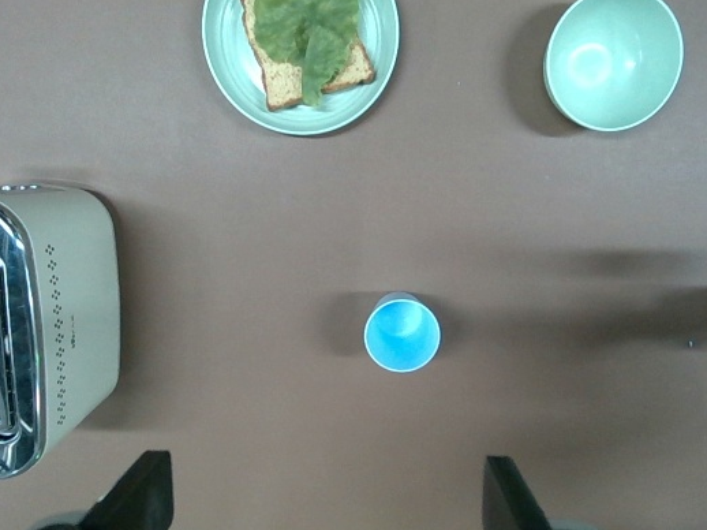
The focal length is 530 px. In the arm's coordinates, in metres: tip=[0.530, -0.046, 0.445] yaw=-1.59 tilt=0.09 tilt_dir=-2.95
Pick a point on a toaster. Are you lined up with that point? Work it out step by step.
Toaster: pixel (19, 264)
Spot straight below the gripper: (345, 271)
Error right in the image ≈ -0.261 m
Error up in the image ≈ 0.037 m
Image right, in the arm's axes = (cos(yaw), sin(yaw)) = (cos(-1.59), sin(-1.59)) = (-0.019, -1.000)
Image up, in the arm's axes = (-sin(yaw), cos(yaw)) = (1.000, -0.019)
Move = error right × image right + error up × image up = -0.261 × (-0.019, -1.000) + 0.037 × (1.000, -0.019) = (0.042, 0.260) m
Target = tip + move = (0.530, -0.046) + (0.042, 0.260) = (0.572, 0.214) m
Distance to move = √(0.042² + 0.260²) = 0.263 m
Lined up (within 0.02 m)? 0.263 ≥ 0.02, so no
